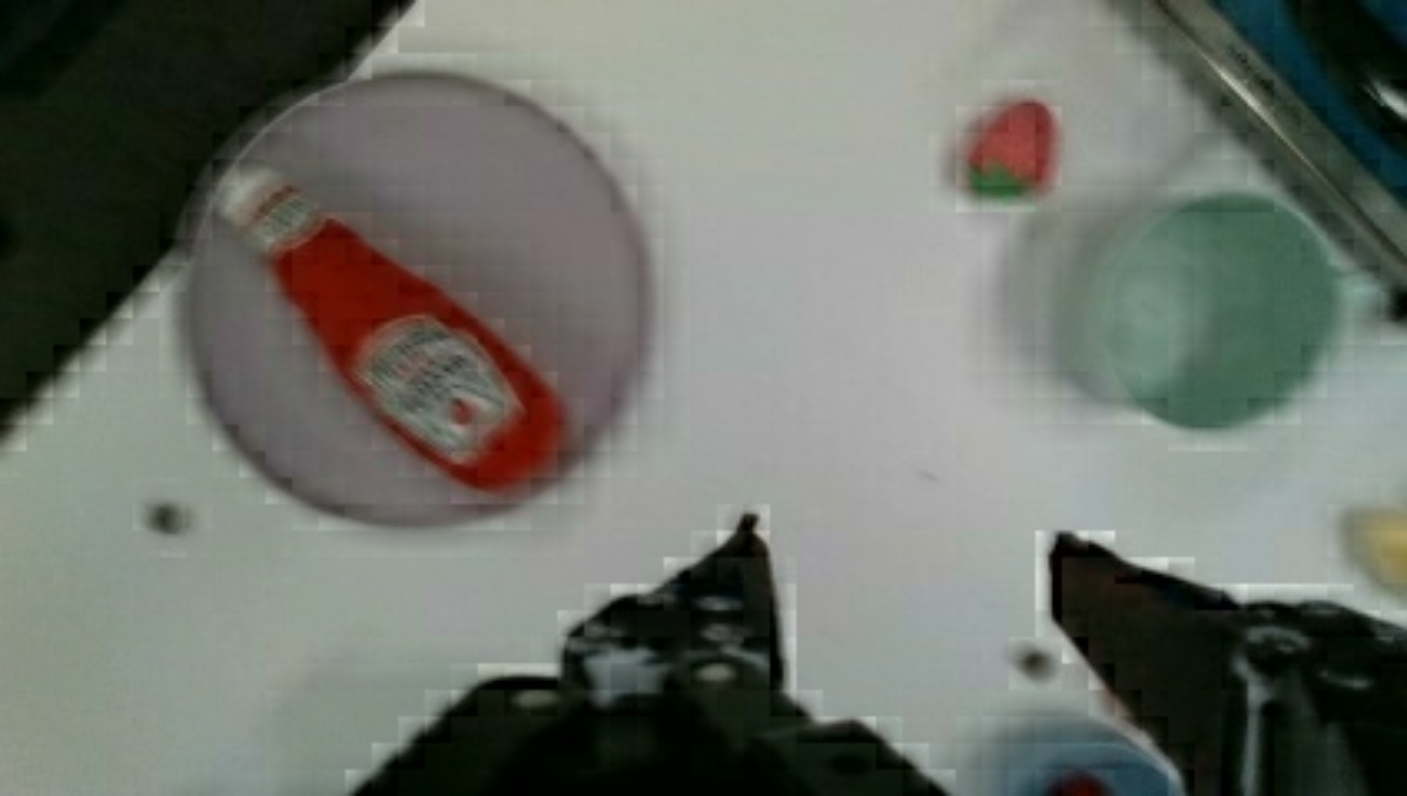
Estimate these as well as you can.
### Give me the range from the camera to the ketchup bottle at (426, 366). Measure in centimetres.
42.0 cm or so.

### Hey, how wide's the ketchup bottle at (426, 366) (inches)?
Somewhere near 2.0 in.

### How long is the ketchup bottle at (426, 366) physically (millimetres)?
Maybe 174 mm.

